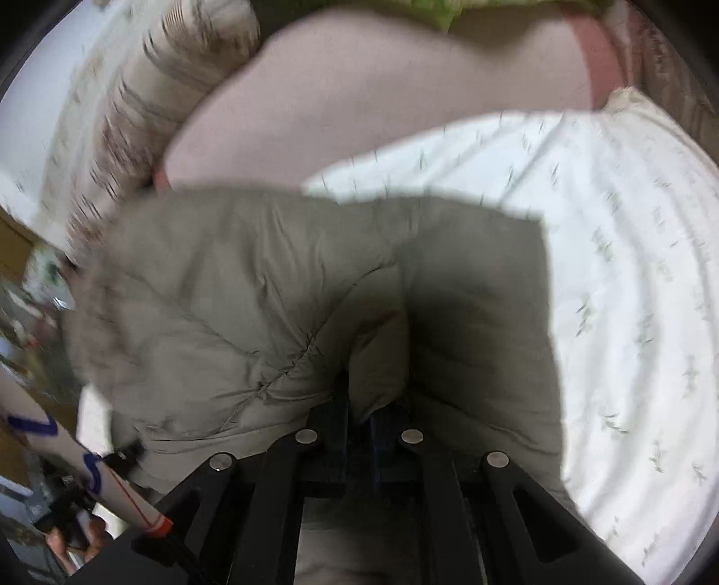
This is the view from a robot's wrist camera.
Q: Check whether the distance from the camera to the surface at (168, 235) is below 110 millimeters. Yes or no?
A: No
Q: When you look at this picture and think about how far things are from the camera, which would you say is nearer, the surface at (215, 223) or the surface at (353, 119)?
A: The surface at (215, 223)
Q: Ranking the surface at (468, 344) and the surface at (190, 256) by distance from the camera, which comes out farther?
A: The surface at (190, 256)
Q: Measure how far the surface at (468, 344) and the surface at (397, 319) are from each other. (in millimeters)
A: 34 millimeters
